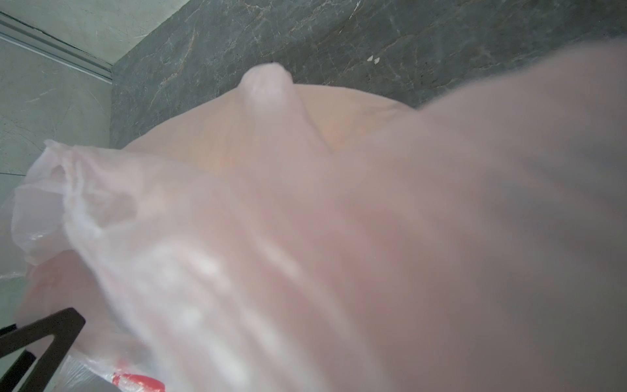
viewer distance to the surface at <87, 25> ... 18.7 in
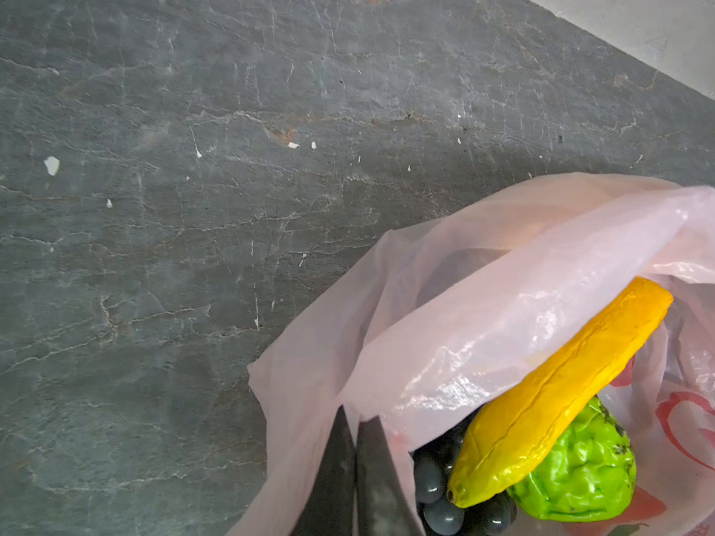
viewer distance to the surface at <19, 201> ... 5.9 in
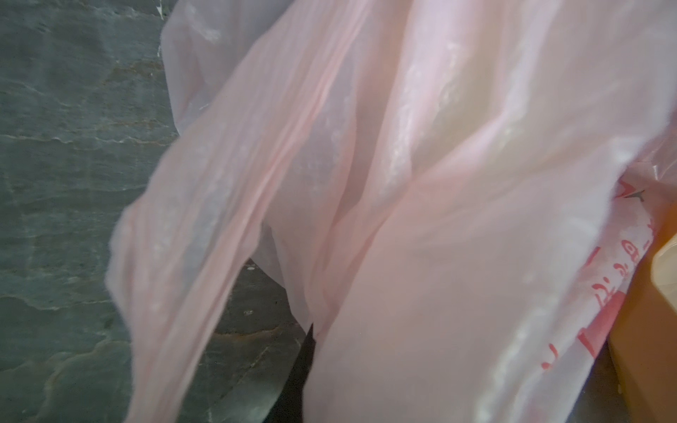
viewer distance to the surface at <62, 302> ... 3.6 in
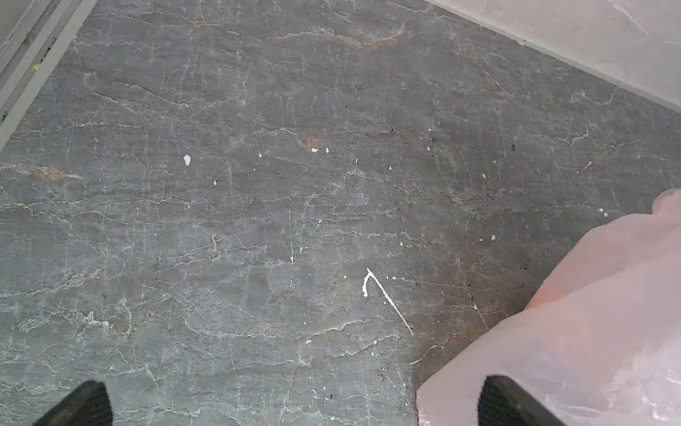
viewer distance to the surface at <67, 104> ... 12.9 in
